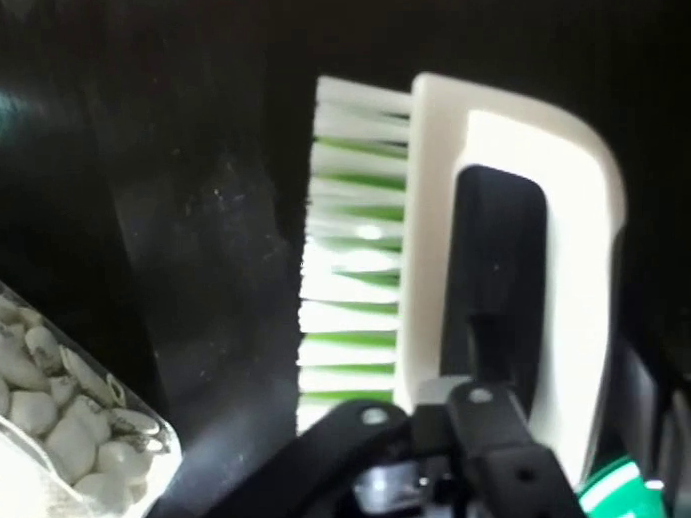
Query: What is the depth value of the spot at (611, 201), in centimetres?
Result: about 14.4 cm
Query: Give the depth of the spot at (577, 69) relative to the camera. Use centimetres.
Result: about 15.5 cm
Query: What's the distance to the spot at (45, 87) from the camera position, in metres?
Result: about 0.194 m
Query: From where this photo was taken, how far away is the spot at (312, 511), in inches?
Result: about 3.9 in
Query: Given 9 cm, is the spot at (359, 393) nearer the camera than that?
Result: no
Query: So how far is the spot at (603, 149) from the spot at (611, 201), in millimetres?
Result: about 11 mm
